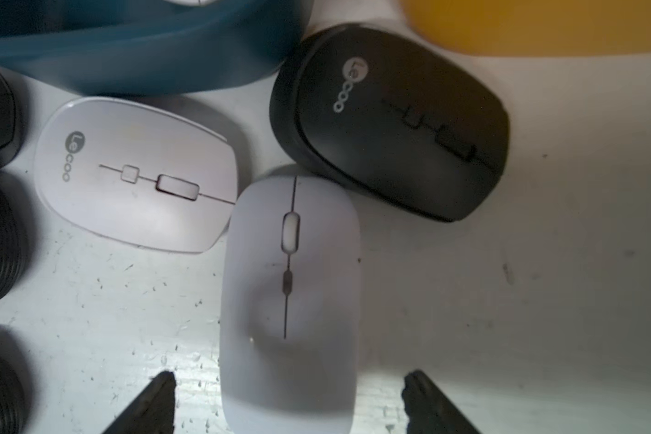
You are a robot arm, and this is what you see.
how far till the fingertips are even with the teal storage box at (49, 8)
12.4 centimetres
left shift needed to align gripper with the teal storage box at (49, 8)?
yes
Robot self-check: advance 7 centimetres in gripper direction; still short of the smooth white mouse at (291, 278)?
no
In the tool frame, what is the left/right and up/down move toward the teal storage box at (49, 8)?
left by 12.7 centimetres, then up by 10.4 centimetres
